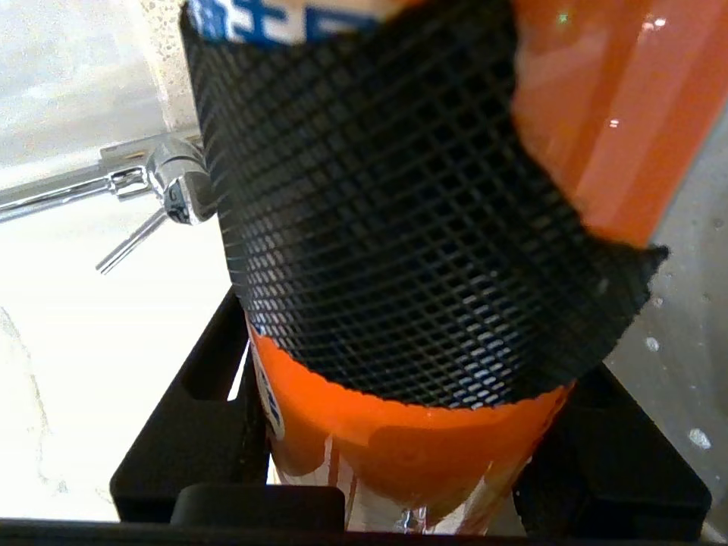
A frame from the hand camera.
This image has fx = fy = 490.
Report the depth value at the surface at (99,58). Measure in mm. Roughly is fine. About 391 millimetres.
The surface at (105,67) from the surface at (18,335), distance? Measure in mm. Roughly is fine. About 288 millimetres.
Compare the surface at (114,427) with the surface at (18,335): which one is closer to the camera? The surface at (18,335).
